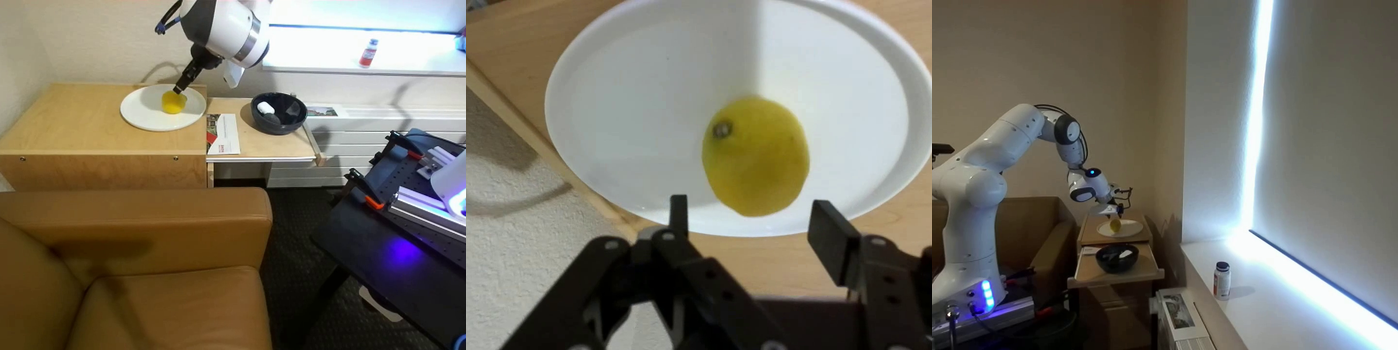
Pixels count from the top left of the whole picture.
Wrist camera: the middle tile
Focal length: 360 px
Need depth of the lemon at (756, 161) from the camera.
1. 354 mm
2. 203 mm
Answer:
2
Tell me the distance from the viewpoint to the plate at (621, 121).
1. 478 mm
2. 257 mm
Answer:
2
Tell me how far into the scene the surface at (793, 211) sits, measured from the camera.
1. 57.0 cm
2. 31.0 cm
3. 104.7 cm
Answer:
2
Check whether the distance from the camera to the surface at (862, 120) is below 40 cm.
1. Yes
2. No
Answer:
1
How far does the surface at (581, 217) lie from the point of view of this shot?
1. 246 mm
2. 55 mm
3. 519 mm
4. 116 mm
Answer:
3
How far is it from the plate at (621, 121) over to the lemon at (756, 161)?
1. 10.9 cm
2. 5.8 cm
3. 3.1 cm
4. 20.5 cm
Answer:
1
